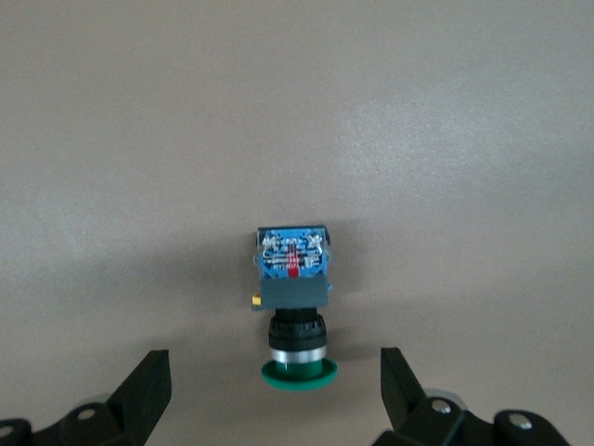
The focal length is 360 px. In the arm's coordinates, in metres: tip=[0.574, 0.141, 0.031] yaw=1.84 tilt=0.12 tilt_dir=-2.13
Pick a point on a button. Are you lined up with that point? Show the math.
Button: at (294, 302)
Spot straight below the gripper: (278, 347)
Gap right in the image: about 0.008 m
Gap up in the image: about 0.023 m
Image right, in the arm's axes = (cos(yaw), sin(yaw)) = (cos(1.84), sin(1.84)) = (-0.266, 0.964)
Image up, in the arm's axes = (-sin(yaw), cos(yaw)) = (-0.964, -0.266)
Move = gap right * image right + gap up * image up = 0.008 * (-0.266, 0.964) + 0.023 * (-0.964, -0.266) = (-0.024, 0.002) m
New position = tip + move = (0.574, 0.141) + (-0.024, 0.002) = (0.550, 0.143) m
Length of the move = sqrt((-0.024)^2 + 0.002^2) = 0.024 m
Lined up (within 0.02 m)? 0.024 >= 0.02, so no
